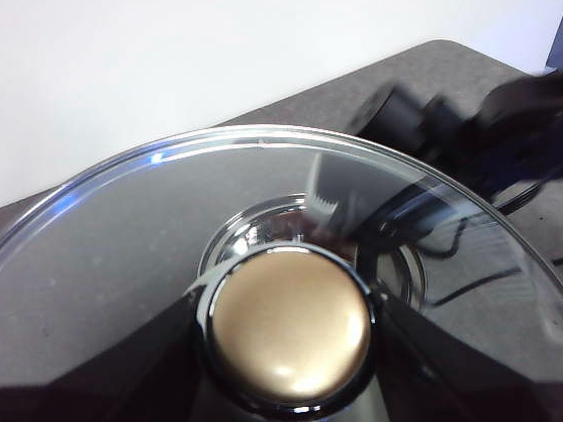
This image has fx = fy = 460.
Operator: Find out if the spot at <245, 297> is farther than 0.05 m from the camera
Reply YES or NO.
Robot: YES.
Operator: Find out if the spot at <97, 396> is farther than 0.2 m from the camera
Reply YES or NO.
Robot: NO.
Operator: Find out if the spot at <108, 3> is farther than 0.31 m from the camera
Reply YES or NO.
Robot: YES.
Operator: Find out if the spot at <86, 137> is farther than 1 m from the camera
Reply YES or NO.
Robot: NO.
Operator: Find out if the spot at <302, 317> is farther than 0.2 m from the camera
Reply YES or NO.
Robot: NO.
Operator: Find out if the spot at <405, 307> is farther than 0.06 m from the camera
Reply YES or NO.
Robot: YES.
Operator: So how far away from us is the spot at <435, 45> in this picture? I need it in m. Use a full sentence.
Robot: From where the picture was taken, the spot at <435, 45> is about 1.169 m away.
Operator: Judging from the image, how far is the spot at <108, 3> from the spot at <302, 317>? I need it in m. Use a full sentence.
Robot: The distance separating the spot at <108, 3> and the spot at <302, 317> is roughly 0.713 m.
